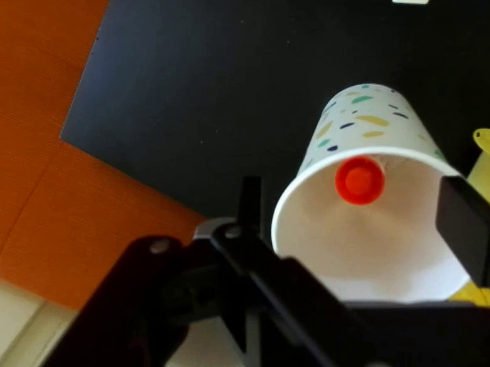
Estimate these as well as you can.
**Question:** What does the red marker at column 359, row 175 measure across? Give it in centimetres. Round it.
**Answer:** 2

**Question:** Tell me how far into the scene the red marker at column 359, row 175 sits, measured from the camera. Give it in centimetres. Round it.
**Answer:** 17

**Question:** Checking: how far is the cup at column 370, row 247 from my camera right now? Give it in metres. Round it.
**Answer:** 0.24

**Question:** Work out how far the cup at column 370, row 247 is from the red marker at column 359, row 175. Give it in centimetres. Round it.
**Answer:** 8

